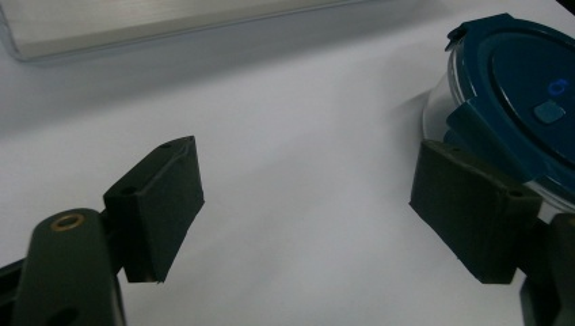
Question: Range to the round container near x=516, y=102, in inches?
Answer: 6.4in.

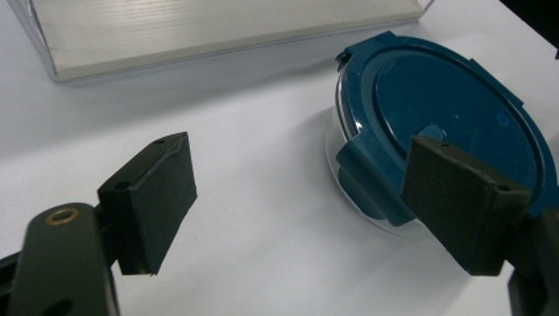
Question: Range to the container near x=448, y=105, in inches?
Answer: 7.1in.

